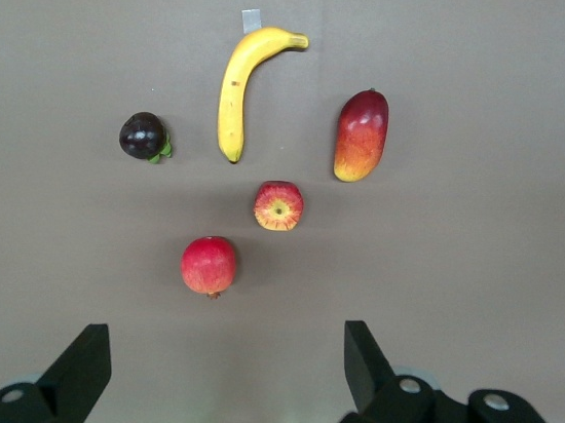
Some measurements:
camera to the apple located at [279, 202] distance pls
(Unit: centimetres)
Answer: Somewhere near 51.4 centimetres.
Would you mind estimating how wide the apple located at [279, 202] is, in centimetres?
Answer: roughly 6.3 centimetres
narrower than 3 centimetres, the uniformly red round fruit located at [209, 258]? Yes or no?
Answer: no
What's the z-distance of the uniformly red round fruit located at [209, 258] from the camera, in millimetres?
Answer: That's 528 millimetres.
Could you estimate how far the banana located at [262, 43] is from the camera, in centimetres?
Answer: Its depth is about 50.0 centimetres.
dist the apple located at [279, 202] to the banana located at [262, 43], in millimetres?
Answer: The distance is about 203 millimetres.
